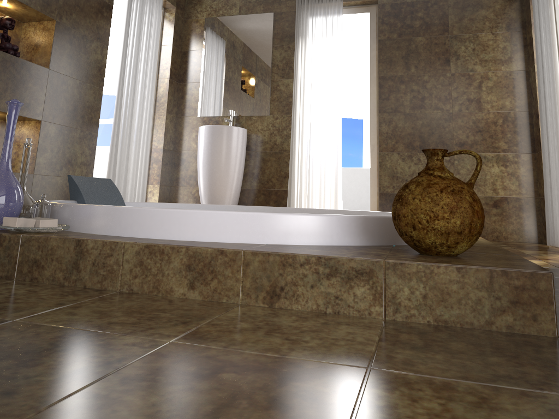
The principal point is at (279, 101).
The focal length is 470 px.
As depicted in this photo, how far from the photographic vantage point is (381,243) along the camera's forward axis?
4.69 ft

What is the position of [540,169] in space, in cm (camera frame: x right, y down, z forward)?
(207, 54, 374)

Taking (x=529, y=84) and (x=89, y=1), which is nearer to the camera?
(x=89, y=1)

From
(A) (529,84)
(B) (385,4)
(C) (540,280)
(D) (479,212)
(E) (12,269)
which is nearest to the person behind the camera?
(C) (540,280)

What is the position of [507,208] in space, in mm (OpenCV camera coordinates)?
(1866, 877, 3863)

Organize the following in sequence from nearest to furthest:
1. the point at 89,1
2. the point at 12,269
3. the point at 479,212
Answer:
the point at 479,212 < the point at 12,269 < the point at 89,1

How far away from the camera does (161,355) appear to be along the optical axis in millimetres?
728

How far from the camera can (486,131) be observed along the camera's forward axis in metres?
4.03

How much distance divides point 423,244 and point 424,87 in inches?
129

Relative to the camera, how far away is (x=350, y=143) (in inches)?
799

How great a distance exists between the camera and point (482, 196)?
3.93 meters

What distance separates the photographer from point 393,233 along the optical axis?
1.46 meters

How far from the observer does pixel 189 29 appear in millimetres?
5085

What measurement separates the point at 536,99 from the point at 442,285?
131 inches

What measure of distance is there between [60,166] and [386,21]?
10.1 ft

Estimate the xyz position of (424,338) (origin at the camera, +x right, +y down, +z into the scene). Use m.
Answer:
(0.27, 0.44, 0.88)

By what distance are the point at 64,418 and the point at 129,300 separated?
0.61m

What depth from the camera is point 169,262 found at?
1.19 m

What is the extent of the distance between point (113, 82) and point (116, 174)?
1.34 m

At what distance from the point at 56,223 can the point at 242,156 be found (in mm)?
2942

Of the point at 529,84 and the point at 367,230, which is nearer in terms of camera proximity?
the point at 367,230

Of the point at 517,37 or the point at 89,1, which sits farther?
the point at 517,37

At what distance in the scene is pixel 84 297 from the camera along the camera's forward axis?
1.13 metres
